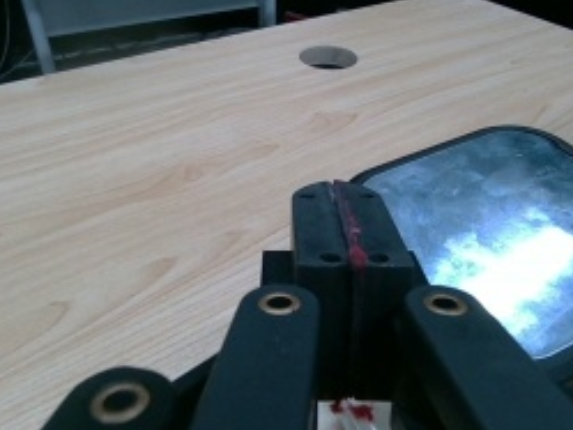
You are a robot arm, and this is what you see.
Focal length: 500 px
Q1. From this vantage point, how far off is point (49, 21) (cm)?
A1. About 139.9cm.

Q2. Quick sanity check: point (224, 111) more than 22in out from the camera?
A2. No.

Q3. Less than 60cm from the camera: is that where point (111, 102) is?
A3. Yes.

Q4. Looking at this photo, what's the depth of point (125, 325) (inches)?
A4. About 8.2in.

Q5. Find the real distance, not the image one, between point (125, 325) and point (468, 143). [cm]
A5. About 15.2cm.

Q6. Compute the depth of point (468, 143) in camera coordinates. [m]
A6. About 0.150m.

